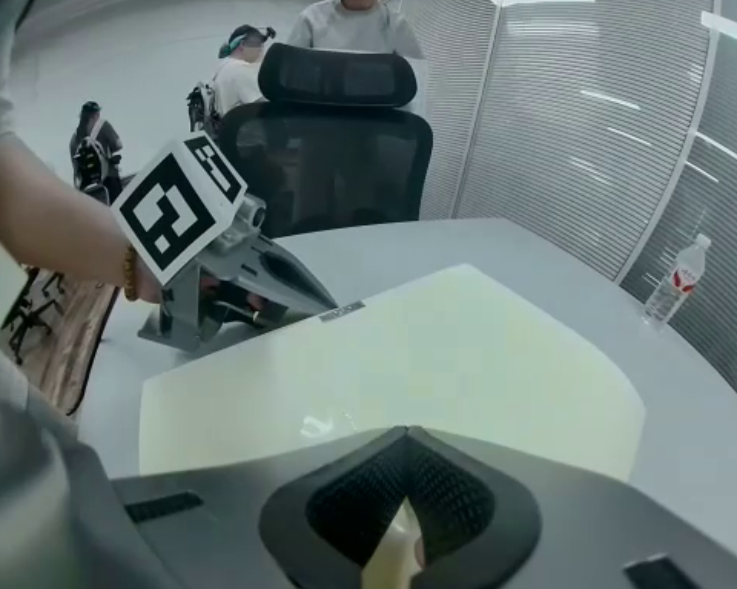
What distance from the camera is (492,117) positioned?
0.994 metres

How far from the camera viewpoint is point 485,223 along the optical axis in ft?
1.966

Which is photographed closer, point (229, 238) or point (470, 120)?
point (229, 238)

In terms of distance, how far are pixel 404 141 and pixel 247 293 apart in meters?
0.562

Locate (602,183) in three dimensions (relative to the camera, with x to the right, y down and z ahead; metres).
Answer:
(0.927, -0.499, 0.626)

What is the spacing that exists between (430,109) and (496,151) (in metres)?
0.624

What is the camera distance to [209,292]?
17.3cm

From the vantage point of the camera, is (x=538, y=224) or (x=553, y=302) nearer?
(x=553, y=302)

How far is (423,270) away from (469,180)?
47.63 inches

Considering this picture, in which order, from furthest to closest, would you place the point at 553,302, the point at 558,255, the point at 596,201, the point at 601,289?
the point at 596,201 > the point at 558,255 > the point at 601,289 > the point at 553,302

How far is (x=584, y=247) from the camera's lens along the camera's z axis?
76.6cm

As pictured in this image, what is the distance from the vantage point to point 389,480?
0.258ft

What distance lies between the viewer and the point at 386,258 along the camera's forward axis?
38.4 cm

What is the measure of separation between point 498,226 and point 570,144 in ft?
2.241

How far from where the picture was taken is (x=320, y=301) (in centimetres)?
21.4

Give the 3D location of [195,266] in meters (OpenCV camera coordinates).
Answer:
(-0.118, -0.021, 0.145)

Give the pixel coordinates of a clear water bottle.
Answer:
(677, 282)

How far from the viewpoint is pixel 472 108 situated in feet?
3.516
